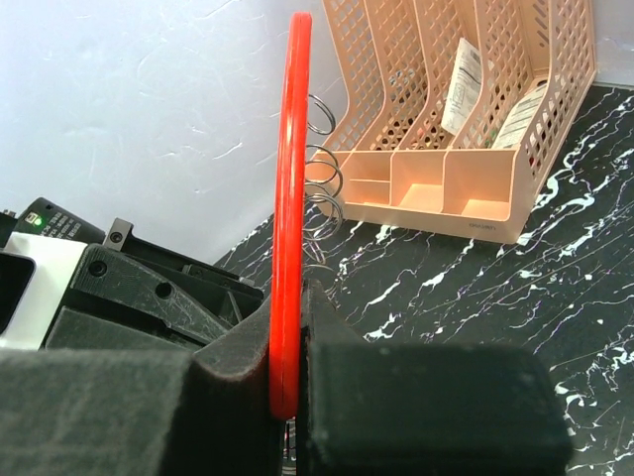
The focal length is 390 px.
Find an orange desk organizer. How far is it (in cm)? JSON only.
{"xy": [412, 176], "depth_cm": 54.7}
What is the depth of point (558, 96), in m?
0.472
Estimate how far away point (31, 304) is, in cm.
17.5
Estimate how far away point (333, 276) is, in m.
0.573
